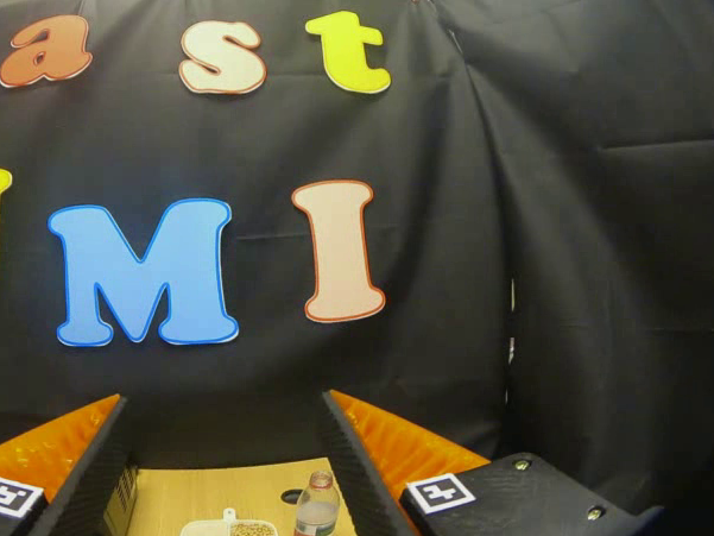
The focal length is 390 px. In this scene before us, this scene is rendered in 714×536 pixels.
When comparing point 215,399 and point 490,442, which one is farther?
point 490,442

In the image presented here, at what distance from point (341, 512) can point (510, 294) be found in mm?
578

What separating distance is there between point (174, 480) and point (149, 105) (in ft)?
2.79

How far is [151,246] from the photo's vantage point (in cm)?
59.1

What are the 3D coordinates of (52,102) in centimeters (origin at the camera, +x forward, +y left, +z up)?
(48.4, 55.1, 36.7)

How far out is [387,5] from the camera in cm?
76.6

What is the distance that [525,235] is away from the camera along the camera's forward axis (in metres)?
0.71

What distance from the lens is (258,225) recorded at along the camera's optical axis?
0.66 m

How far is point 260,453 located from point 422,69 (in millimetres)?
1004

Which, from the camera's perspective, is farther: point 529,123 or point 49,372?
point 529,123

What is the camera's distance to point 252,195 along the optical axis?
648 millimetres

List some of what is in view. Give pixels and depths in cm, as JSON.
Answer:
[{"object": "small bottle", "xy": [315, 515], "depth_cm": 41.1}, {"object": "oven", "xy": [117, 512], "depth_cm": 37.2}]

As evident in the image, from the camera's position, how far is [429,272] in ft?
2.51

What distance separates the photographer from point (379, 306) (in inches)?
29.27

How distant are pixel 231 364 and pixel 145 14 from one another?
854 mm

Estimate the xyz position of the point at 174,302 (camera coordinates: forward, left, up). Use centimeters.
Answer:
(61.2, 31.8, -7.4)

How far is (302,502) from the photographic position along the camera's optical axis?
421mm
